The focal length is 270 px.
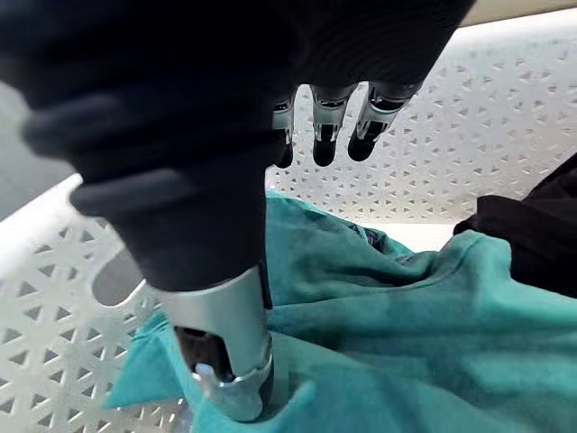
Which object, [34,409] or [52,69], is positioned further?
[34,409]

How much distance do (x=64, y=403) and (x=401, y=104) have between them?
0.656 feet

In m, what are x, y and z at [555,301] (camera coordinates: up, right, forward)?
(-0.029, 0.108, 0.106)

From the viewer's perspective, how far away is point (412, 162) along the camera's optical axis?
262 millimetres

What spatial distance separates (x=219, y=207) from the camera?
5.1 cm

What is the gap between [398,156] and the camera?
10.35 inches

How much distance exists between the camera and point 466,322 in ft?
0.37

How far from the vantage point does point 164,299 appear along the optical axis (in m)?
0.06

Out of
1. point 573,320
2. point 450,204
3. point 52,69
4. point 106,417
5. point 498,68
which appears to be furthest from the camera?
point 450,204

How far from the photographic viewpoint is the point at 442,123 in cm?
22.8

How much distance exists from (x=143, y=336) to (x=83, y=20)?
0.14m

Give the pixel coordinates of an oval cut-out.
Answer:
(118,280)

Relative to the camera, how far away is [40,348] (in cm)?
11.8

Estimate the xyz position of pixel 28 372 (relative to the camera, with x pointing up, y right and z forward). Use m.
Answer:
(-0.062, -0.109, 0.115)

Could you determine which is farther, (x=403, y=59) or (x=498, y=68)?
(x=498, y=68)

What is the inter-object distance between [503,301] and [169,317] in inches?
4.96

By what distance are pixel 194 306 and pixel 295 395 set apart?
0.06 m

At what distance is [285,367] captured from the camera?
100 mm
